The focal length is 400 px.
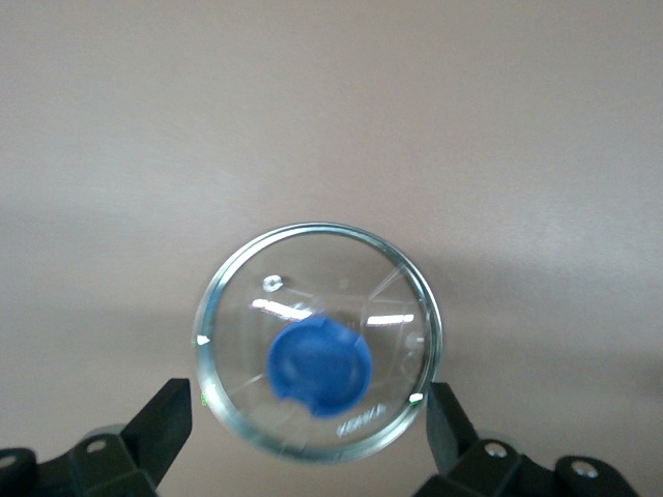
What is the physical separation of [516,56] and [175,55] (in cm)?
23.3

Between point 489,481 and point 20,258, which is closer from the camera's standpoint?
point 489,481

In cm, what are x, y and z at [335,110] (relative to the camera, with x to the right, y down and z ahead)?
(0.0, -9.7, 27.2)

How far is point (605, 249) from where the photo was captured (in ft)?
0.93

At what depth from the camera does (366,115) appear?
0.27 metres

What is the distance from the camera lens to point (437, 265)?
278mm

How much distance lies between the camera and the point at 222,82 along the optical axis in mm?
268

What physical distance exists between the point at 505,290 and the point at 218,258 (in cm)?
19.9

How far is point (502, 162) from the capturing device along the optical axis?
0.912 ft

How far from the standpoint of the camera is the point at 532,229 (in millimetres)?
280

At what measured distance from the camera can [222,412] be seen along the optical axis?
0.27 m

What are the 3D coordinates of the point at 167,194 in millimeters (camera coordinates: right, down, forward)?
(-112, -39, 268)

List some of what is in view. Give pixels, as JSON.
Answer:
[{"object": "glass lid", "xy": [351, 419]}]

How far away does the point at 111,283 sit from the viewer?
0.879ft

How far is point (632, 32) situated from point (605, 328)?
209 mm

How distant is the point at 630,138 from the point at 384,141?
17.5 centimetres

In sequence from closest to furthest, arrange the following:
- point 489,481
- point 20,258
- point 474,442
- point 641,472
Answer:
1. point 489,481
2. point 474,442
3. point 20,258
4. point 641,472

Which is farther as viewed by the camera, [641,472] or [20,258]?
[641,472]
